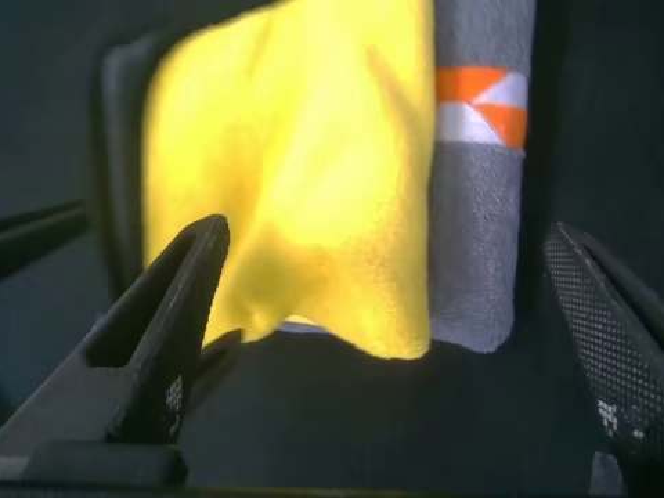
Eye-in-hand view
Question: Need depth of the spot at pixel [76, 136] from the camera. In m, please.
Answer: 0.339 m

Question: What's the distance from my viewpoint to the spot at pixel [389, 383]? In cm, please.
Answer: 25.6 cm

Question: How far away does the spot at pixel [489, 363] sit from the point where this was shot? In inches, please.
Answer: 9.1 in

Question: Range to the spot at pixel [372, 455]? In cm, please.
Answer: 26.3 cm

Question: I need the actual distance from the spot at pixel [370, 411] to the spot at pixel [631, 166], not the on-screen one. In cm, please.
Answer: 18.7 cm

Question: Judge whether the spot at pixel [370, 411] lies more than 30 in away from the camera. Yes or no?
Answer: no

